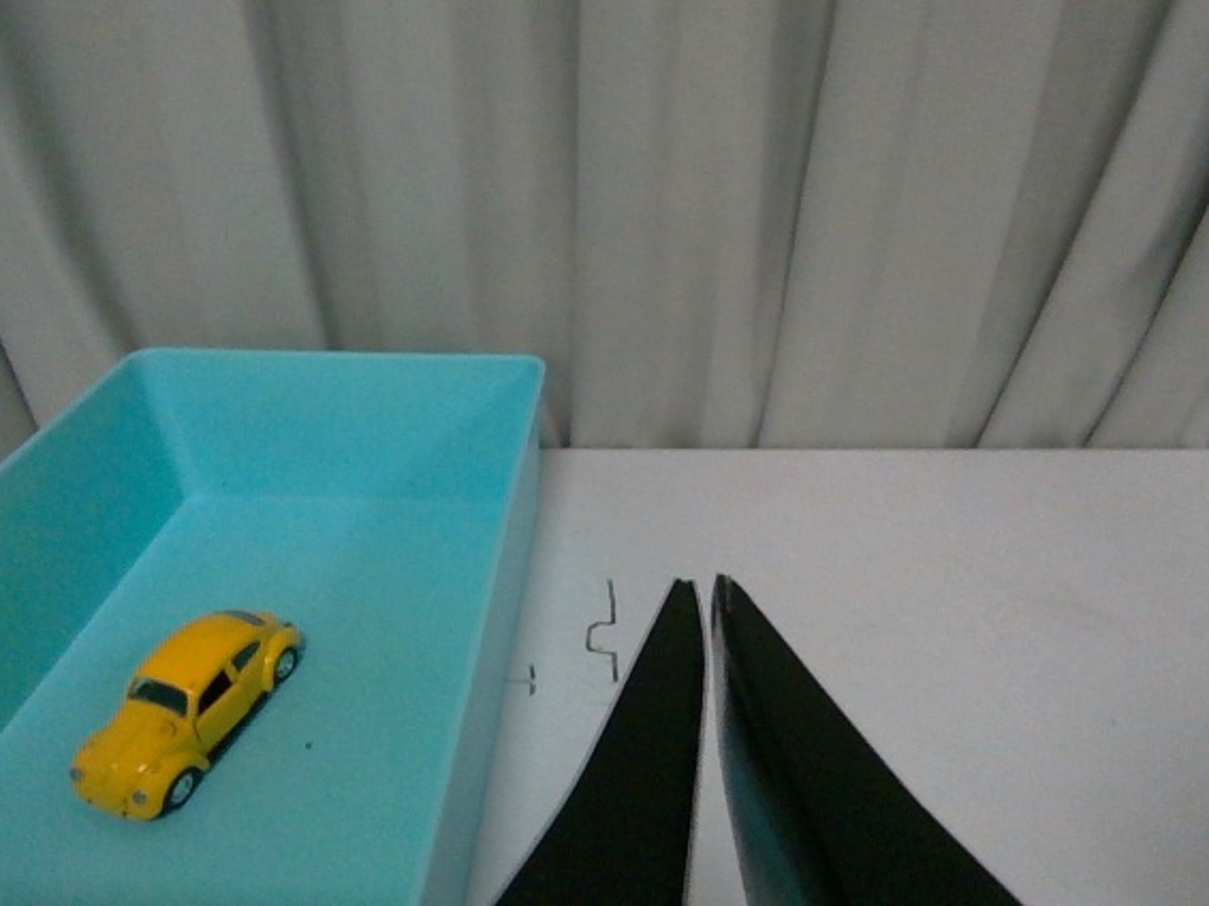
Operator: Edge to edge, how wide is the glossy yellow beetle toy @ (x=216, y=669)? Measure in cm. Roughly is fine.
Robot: 5 cm
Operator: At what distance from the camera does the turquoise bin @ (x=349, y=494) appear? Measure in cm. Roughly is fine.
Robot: 52 cm
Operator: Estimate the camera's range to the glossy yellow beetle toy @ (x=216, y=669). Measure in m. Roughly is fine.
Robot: 0.36 m
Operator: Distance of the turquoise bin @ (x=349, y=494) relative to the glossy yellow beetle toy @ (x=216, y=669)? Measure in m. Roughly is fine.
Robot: 0.18 m
